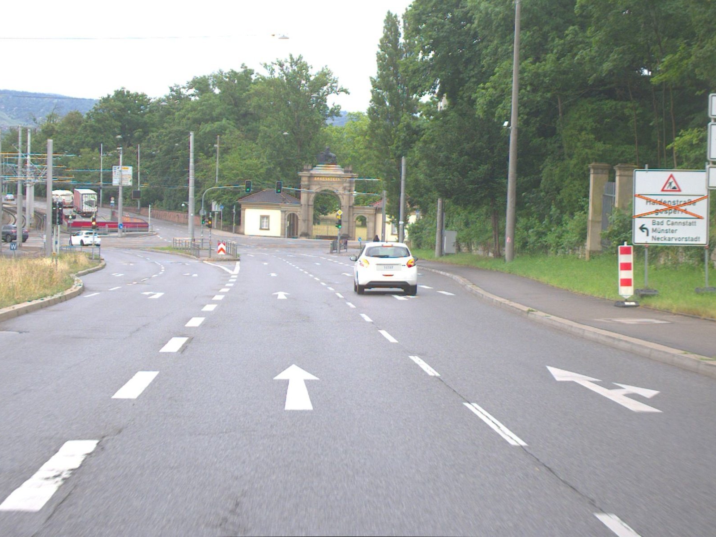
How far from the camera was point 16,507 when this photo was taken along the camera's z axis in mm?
8653

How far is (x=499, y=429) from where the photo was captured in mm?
12776

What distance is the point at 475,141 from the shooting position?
77.7m

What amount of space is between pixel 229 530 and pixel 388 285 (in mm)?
33658

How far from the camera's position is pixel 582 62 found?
227ft

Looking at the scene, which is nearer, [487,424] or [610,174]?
[487,424]

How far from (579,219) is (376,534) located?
6131cm

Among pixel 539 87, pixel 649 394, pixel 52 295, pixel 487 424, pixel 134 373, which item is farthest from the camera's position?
pixel 539 87

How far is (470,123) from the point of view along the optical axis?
77887 mm

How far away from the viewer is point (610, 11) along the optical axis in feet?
199

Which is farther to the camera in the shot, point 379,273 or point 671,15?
point 671,15

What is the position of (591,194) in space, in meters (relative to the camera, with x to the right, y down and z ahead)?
(10.61, -3.33, 69.81)

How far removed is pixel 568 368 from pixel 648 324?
8.20 meters

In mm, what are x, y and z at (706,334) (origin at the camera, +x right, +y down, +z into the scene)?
(5313, 1005, 23482)

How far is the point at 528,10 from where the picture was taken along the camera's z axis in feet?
237

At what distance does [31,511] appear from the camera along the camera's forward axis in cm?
860

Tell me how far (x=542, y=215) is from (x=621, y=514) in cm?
7121

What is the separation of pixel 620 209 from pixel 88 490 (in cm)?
5143

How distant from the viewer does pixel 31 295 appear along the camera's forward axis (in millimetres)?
34880

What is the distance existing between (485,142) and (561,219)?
35.5 ft

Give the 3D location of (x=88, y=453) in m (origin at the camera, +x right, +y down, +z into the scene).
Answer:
(-1.93, 1.32, 10.97)

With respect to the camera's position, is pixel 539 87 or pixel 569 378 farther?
pixel 539 87

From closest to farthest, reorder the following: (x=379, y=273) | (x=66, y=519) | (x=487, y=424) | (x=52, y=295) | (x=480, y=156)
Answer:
(x=66, y=519) → (x=487, y=424) → (x=52, y=295) → (x=379, y=273) → (x=480, y=156)
